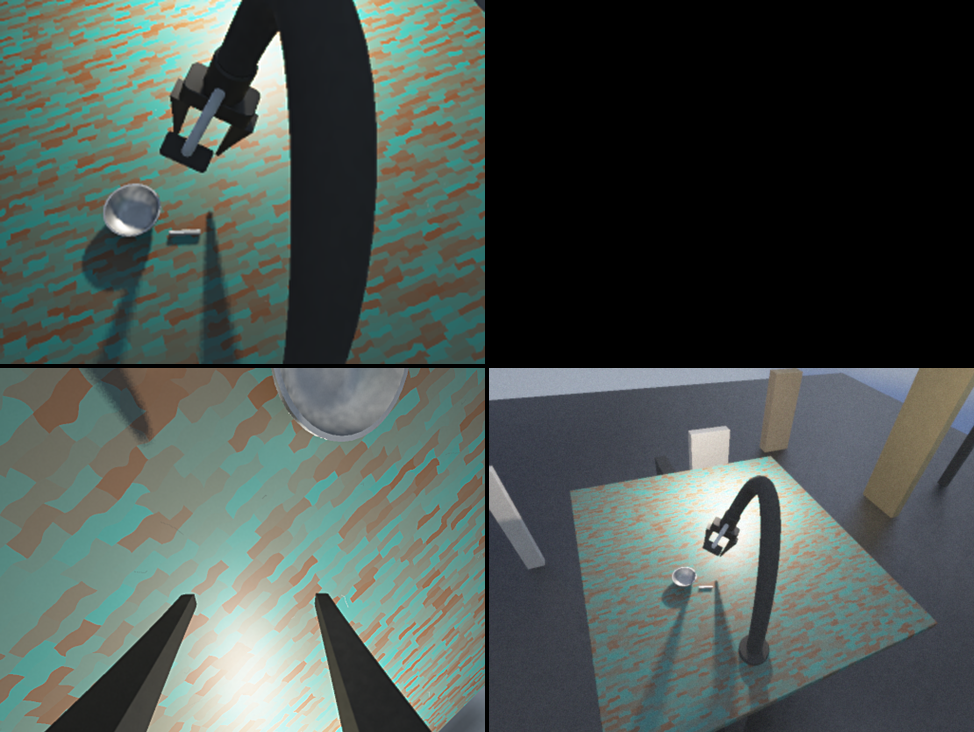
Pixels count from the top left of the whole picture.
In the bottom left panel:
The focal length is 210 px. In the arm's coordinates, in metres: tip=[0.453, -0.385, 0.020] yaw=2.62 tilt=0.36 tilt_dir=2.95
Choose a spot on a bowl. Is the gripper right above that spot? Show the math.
Bowl: pixel (340, 377)
Where the gripper would land: (236, 556)
Error right in the image ≈ 0.073 m
Error up in the image ≈ 0.114 m
Image right, in the arm's axes = (cos(yaw), sin(yaw)) = (cos(2.62), sin(2.62)) = (-0.867, 0.498)
Image up, in the arm's axes = (-sin(yaw), cos(yaw)) = (-0.498, -0.867)
Move = error right × image right + error up × image up = 0.073 × (-0.867, 0.498) + 0.114 × (-0.498, -0.867) = (-0.120, -0.062) m
Target = tip + move = (0.453, -0.385) + (-0.120, -0.062) = (0.333, -0.447) m
Distance to move = √((-0.120)² + (-0.062)²) = 0.135 m
Lined up (within 0.02 m)? 0.135 ≥ 0.02, so no
